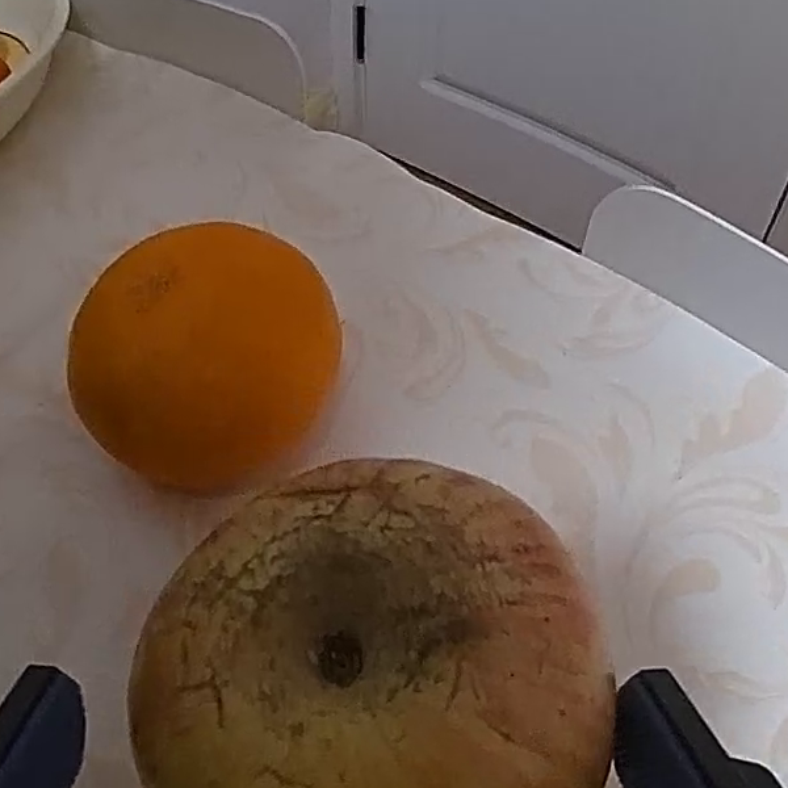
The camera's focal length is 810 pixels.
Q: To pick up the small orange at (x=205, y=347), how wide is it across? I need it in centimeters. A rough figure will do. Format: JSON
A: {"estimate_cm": 5}
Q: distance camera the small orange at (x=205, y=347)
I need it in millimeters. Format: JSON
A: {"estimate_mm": 146}
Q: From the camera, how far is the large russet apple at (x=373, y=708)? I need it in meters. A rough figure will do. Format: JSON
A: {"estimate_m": 0.09}
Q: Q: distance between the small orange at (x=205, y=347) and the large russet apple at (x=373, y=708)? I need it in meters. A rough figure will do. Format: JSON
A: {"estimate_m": 0.08}
